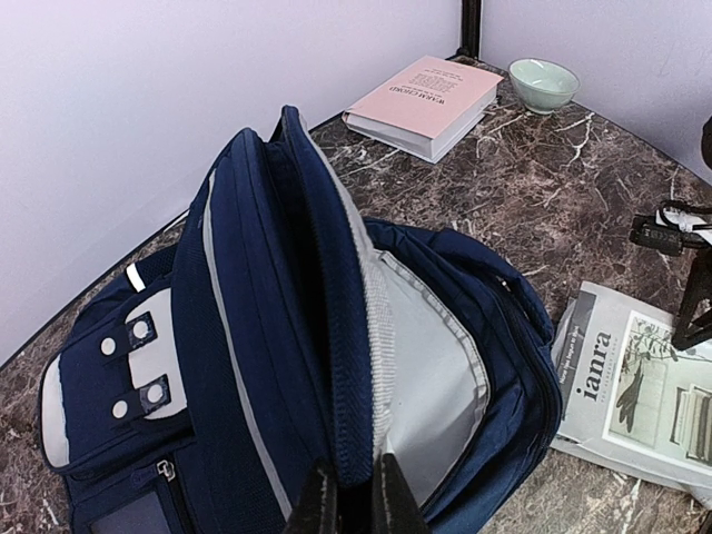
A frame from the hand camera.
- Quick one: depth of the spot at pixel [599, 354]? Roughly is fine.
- 29 cm.
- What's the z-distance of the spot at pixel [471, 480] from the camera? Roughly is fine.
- 22 cm.
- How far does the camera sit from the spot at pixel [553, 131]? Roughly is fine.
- 50 cm.
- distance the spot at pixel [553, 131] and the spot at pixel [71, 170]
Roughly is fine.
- 68 cm.
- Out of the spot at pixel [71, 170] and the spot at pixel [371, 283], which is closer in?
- The spot at pixel [371, 283].
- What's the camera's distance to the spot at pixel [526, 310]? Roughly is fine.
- 28 cm.
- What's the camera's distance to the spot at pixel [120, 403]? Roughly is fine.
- 25 cm.
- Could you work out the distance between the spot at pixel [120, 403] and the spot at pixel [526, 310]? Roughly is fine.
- 33 cm.
